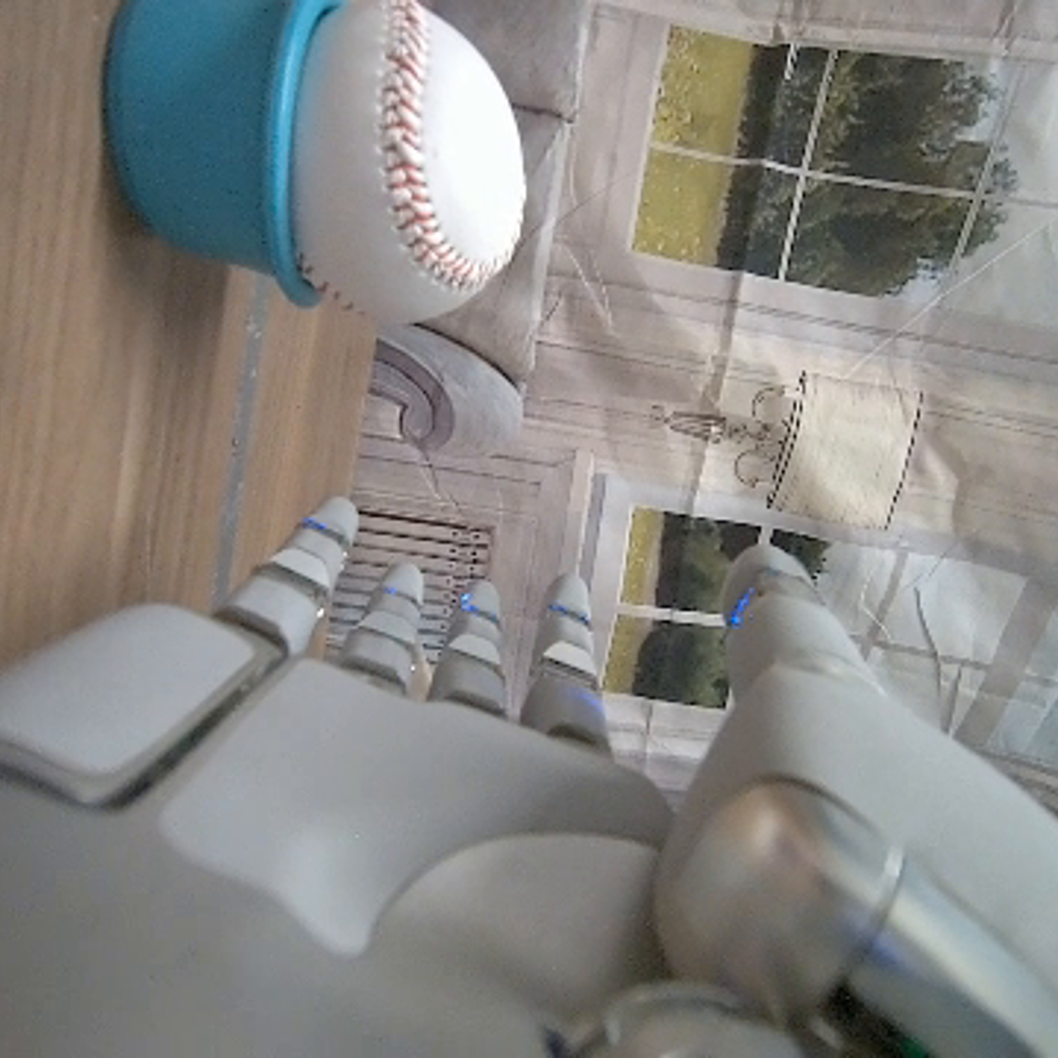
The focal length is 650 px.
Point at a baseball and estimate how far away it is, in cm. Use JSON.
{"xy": [407, 145], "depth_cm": 14.9}
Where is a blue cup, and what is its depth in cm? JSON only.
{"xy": [204, 60], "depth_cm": 14.9}
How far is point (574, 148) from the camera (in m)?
0.52
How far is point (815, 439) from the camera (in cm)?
56.2
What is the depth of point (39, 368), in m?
0.15
